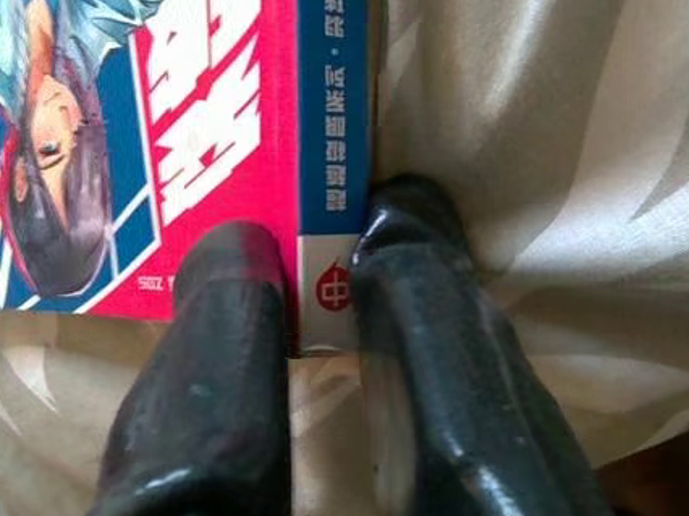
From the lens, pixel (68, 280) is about 15.3 centimeters away.
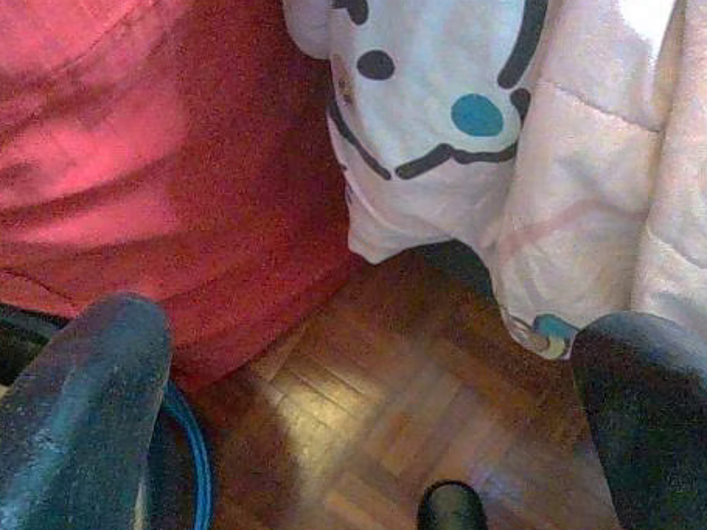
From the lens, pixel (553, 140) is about 31.6 centimeters away.
